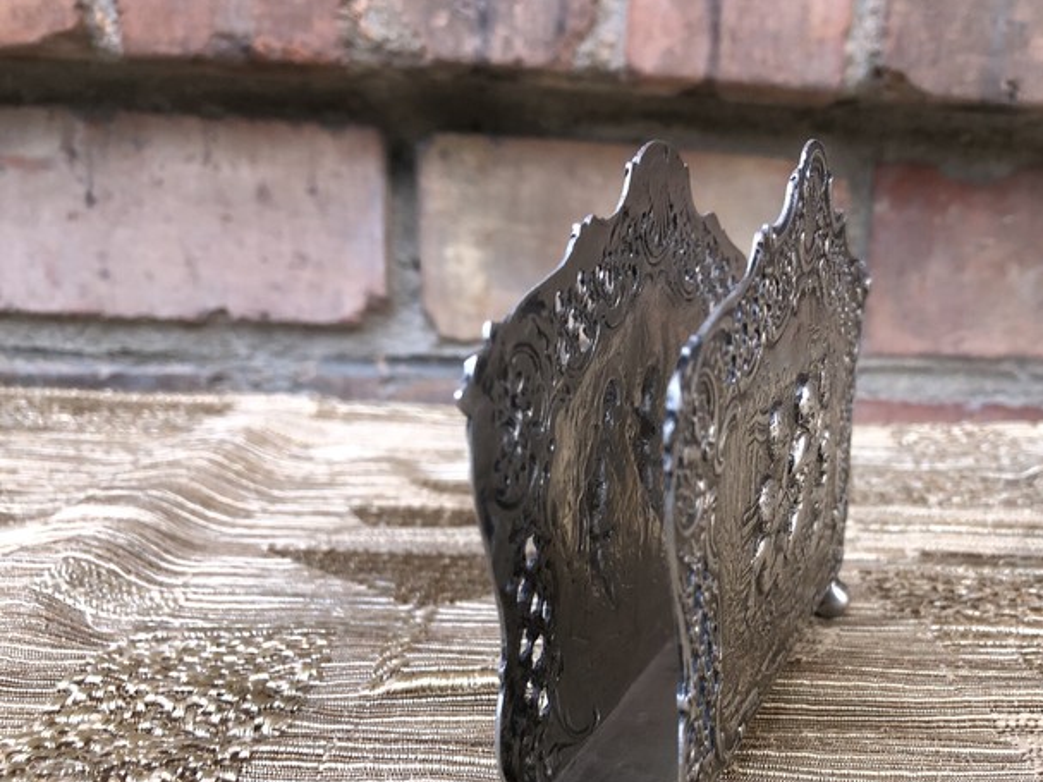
Along the depth axis, the spot at pixel x=911, y=368 lies beyond the spot at pixel x=567, y=308 by 0.229 m.
Measured from the camera, the spot at pixel x=963, y=403 is 0.493 m away.
Measured from the camera, the red brick at x=540, y=208 is 0.470 m away.
The spot at pixel x=421, y=339 appears at a camera distance of 0.480 m.
The vector from the red brick at x=540, y=208 to the spot at pixel x=911, y=368 has a length of 0.120 m.
The distance from the spot at pixel x=421, y=339 to the spot at pixel x=963, y=403 is 0.163 m.
